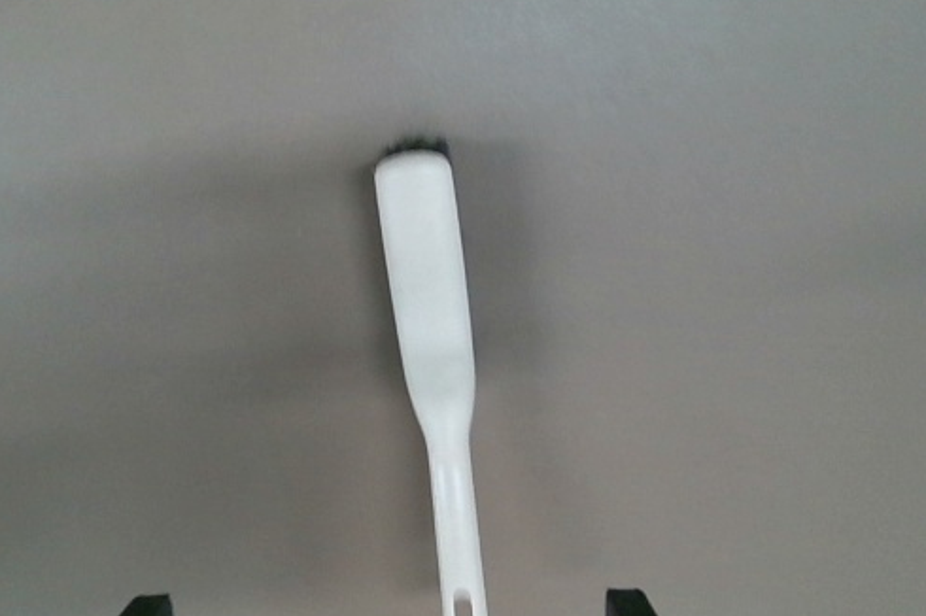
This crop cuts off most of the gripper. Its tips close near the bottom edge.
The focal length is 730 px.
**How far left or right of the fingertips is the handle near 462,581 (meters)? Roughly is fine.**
Roughly 0.03 m to the right for the handle near 462,581.

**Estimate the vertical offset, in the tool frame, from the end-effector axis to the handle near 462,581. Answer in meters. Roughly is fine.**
The TCP, moving up or down in the gripper's own frame to center on the handle near 462,581, needs to go 0.11 m down.

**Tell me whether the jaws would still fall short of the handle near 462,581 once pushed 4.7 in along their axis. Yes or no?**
yes

